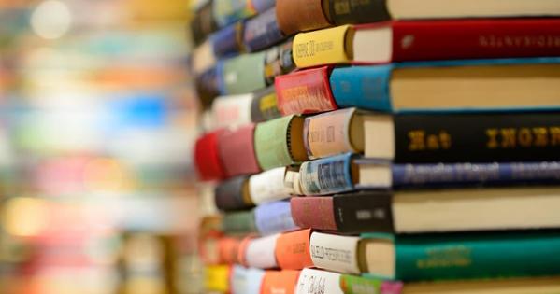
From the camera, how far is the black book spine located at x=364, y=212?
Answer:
About 4.5 feet
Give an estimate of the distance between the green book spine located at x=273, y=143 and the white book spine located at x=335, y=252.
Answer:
About 0.6 feet
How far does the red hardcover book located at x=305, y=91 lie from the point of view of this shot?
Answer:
About 4.9 feet
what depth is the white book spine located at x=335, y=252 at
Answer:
About 4.7 feet
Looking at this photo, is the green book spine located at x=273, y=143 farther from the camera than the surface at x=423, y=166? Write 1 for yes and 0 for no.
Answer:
1
